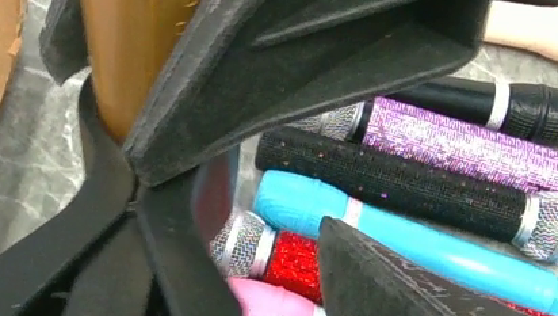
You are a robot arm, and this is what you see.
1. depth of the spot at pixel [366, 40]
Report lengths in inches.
Its depth is about 5.3 in.
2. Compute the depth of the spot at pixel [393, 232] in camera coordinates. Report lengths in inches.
Roughly 16.4 in.
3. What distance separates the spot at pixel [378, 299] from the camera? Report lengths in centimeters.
Its depth is about 10.9 cm.
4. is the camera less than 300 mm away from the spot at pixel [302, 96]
yep
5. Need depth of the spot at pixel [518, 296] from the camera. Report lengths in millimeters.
Its depth is about 409 mm.
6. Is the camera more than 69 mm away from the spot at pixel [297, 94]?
yep
